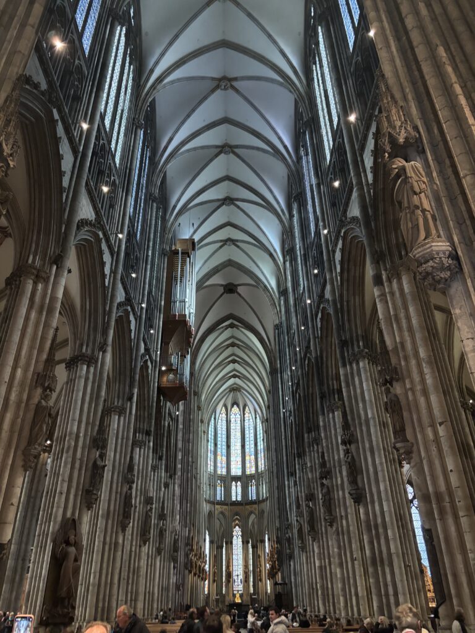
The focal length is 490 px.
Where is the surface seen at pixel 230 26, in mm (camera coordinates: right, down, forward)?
(-308, -12536, 21234)

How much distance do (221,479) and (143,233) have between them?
38449mm

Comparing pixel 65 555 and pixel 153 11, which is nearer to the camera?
pixel 65 555

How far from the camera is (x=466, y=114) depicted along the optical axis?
23.8ft

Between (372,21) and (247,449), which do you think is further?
(247,449)

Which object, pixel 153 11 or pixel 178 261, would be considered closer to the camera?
pixel 153 11

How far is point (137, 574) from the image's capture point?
18875mm

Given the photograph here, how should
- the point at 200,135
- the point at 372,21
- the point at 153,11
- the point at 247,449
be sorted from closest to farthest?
the point at 372,21 → the point at 153,11 → the point at 200,135 → the point at 247,449

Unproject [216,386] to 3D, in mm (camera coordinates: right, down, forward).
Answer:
(-2187, 7196, 50312)

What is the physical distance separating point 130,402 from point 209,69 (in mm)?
15676

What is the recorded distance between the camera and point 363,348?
13945 millimetres

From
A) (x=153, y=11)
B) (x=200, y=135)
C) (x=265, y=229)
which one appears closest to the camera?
(x=153, y=11)

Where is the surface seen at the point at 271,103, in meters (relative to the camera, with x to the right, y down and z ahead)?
(1.66, -10.31, 23.75)

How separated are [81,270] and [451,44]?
35.4 feet

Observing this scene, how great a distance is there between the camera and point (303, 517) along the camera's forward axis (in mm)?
23750

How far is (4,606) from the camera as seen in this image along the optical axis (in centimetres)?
1511

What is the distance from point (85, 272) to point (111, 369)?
463cm

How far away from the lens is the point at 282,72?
21.0m

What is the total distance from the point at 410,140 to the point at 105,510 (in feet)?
44.5

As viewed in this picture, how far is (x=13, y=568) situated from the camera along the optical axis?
18047 mm

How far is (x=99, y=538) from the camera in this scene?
1488 cm

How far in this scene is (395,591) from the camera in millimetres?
11102

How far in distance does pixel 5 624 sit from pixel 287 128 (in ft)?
73.1
